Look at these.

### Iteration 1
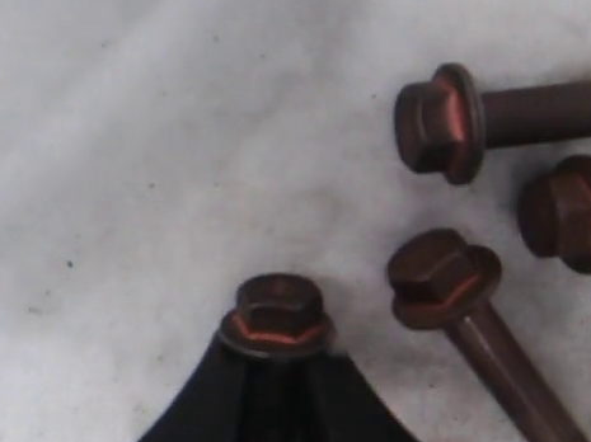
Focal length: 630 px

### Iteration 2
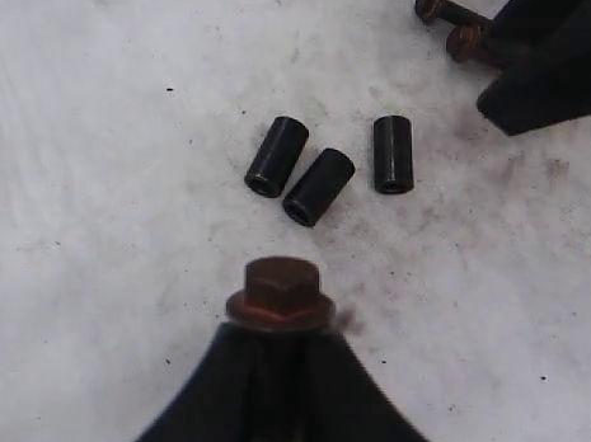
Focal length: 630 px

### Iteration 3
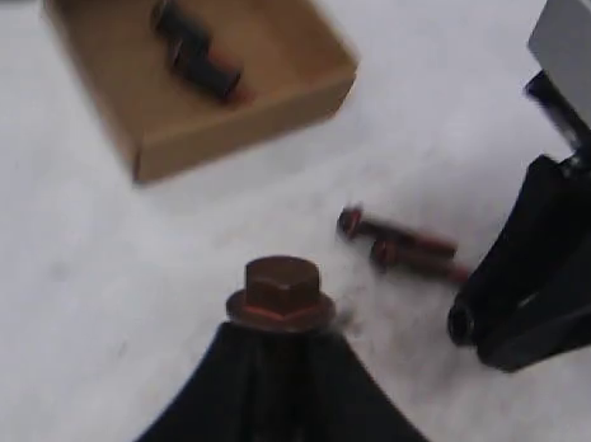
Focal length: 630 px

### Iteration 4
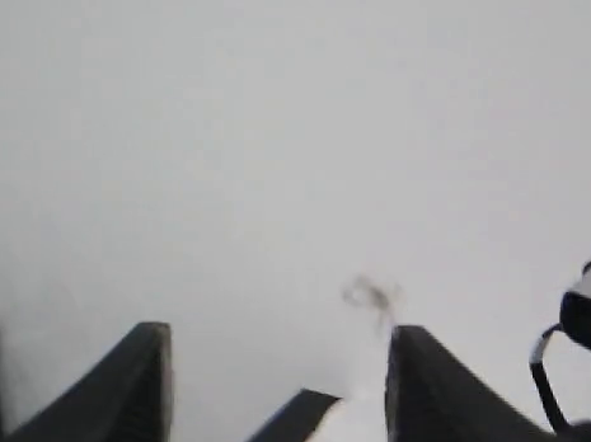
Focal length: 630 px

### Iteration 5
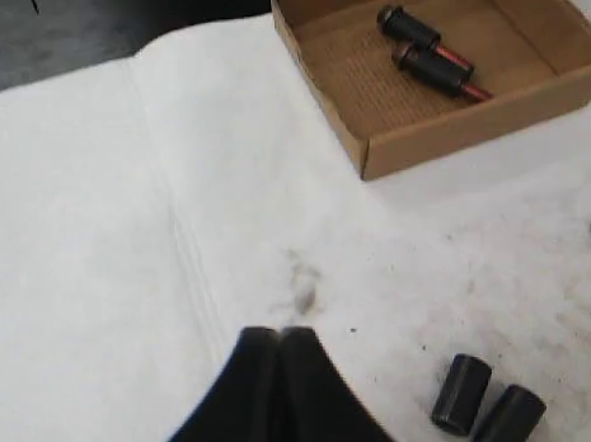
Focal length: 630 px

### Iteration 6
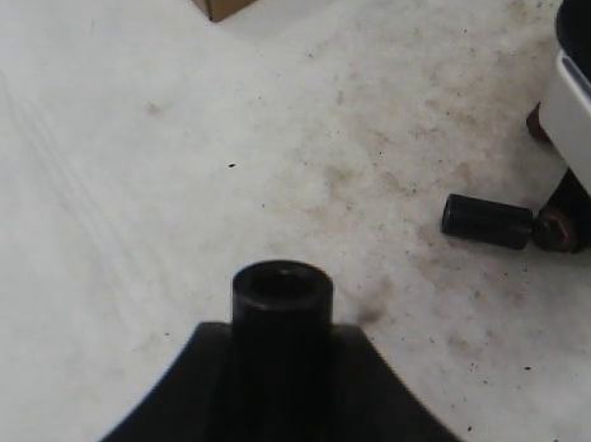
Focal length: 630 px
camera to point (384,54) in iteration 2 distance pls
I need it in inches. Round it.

~13 inches.

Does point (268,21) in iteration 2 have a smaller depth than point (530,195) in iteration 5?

Yes.

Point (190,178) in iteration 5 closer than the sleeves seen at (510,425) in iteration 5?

No.

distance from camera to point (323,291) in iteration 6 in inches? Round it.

~4 inches.

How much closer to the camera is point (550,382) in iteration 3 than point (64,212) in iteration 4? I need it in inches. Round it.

16 inches.

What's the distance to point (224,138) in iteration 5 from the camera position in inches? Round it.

~15 inches.

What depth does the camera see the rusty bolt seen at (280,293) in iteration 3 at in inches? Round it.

~4 inches.

